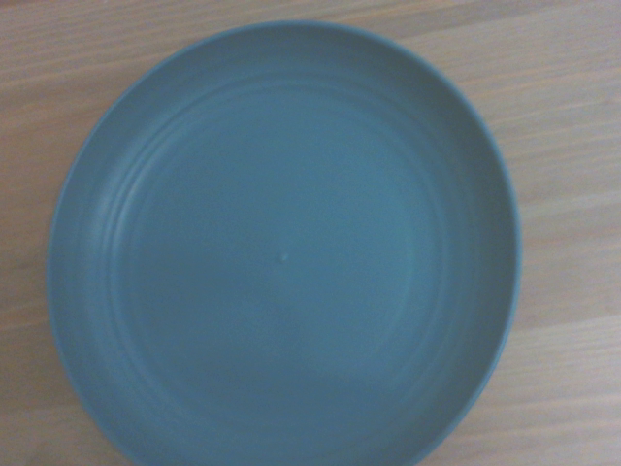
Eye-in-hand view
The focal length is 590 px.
Q1. distance from camera to the surface at (x=603, y=263)? Use inches. Number only.
A1. 10

Q2. Could you estimate how far the plate near (x=282, y=256) is from the camera? Use inches. Number only.
A2. 11

Q3. What's the depth to the surface at (x=233, y=274)? Use inches. Number only.
A3. 11

Q4. Distance from camera to the surface at (x=60, y=342): does it exceed 20 in? Reply YES or NO.
A4. NO.

